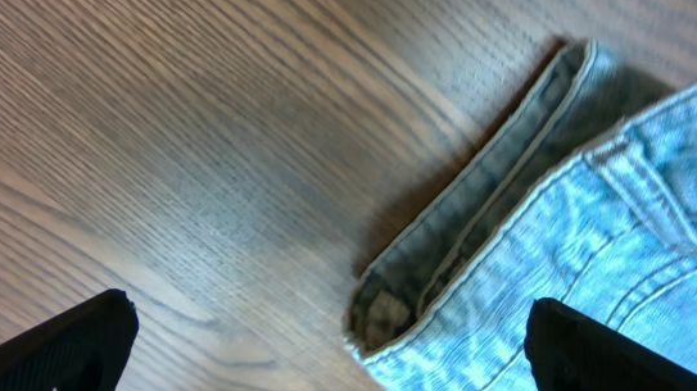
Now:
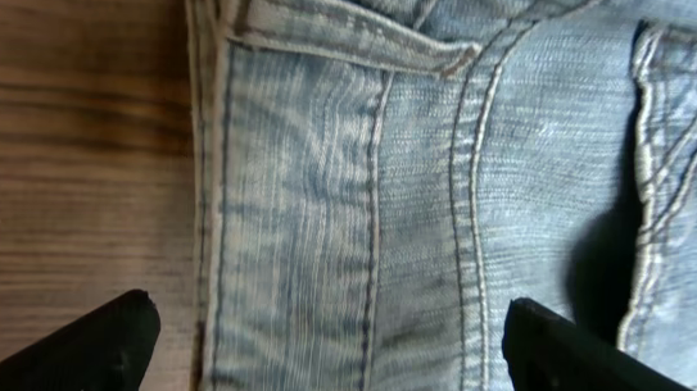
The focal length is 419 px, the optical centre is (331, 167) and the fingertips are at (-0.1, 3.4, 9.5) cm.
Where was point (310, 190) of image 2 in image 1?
[550, 255]
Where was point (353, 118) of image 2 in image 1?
[599, 234]
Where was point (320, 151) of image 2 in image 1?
[570, 240]
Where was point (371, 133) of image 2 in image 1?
[599, 249]
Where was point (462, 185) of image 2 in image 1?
[621, 313]
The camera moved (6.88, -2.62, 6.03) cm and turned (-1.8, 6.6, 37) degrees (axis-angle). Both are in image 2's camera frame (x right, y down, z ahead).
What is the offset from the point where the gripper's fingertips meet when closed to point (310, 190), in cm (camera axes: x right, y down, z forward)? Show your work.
Same point in image 1: (550, 255)
Lens distortion: small
Corrected for the turn = (550, 255) rotated by (1.8, -6.6, -37) degrees = (499, 111)
Disparity in x = 499 - 310 = 189 px
Pixels from centre = 499 - 331 = 168 px
Depth = (focal length × move right - pixels from centre × move ahead) / disparity = (419 × 6.88 - 168 × 6.03) / 189 = (2882.72 - 1013.04) / 189 = 1869.68 / 189 = 9.9 cm
Right of the camera = (x - centre x) × depth / focal length = (310 - 331) × 9.9 / 419 = -0.5 cm
Down from the camera = (y - centre y) × depth / focal length = (190 - 167) × 9.9 / 419 = 0.5 cm
Offset = (right, down, depth) - fingertips = (-0.5, 0.5, 9.9) - (-0.1, 3.4, 9.5) = (-0.4, -2.9, 0.4) cm
Between the fingers? no
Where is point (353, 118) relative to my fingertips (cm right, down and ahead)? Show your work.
Same point in image 1: (599, 234)
Lens distortion: small
Corrected for the turn = (599, 234) rotated by (1.8, -6.6, -37) degrees = (522, 68)
Disparity in x = 522 - 353 = 169 px
Pixels from centre = 522 - 331 = 191 px
Depth = (focal length × move right - pixels from centre × move ahead) / disparity = (419 × 6.88 - 191 × 6.03) / 169 = (2882.72 - 1151.73) / 169 = 1730.99 / 169 = 10.2 cm
Right of the camera = (x - centre x) × depth / focal length = (353 - 331) × 10.2 / 419 = 0.5 cm
Down from the camera = (y - centre y) × depth / focal length = (118 - 167) × 10.2 / 419 = -1.2 cm
Offset = (right, down, depth) - fingertips = (0.5, -1.2, 10.2) - (-0.1, 3.4, 9.5) = (0.6, -4.6, 0.7) cm
Between the fingers? no
